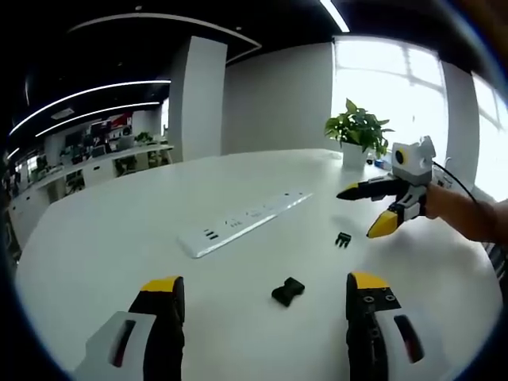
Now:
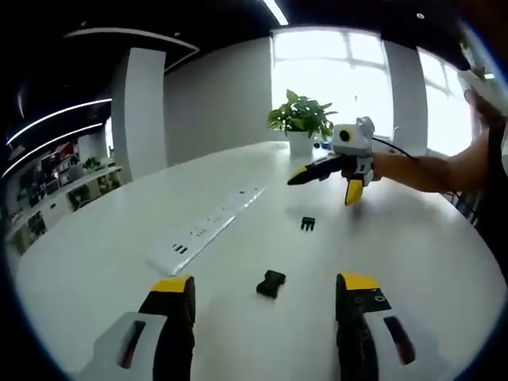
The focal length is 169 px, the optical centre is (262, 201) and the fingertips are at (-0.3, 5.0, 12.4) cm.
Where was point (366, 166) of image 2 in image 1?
[413, 197]
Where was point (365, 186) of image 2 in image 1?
[409, 219]
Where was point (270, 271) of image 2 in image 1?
[292, 279]
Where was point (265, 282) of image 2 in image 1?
[284, 289]
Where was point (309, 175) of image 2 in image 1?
[360, 193]
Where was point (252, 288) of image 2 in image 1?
[268, 292]
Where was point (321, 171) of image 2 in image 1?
[373, 191]
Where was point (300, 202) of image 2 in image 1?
[342, 217]
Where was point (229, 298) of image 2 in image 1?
[243, 298]
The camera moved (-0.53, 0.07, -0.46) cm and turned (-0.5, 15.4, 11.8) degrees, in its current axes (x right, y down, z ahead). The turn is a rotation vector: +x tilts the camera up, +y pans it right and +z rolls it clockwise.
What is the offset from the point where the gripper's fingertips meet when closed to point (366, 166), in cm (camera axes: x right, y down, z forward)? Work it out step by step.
Same point in image 1: (413, 197)
Lens distortion: too large to triangulate
Depth ≈ 25.8 cm
Right of the camera ≈ 18.8 cm
Down from the camera ≈ -6.3 cm
From the fingertips = (right, down, depth) − fingertips = (18.8, -6.3, 25.8) − (-0.3, 5.0, 12.4) = (19.1, -11.3, 13.4) cm
If I closed now, would that point be between the fingertips? no
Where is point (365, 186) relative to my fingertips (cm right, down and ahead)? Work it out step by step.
Same point in image 1: (409, 219)
Lens distortion: too large to triangulate
Depth ≈ 24.8 cm
Right of the camera ≈ 17.6 cm
Down from the camera ≈ -2.5 cm
From the fingertips = (right, down, depth) − fingertips = (17.6, -2.5, 24.8) − (-0.3, 5.0, 12.4) = (17.9, -7.5, 12.4) cm
If I closed now, would that point be between the fingertips? no
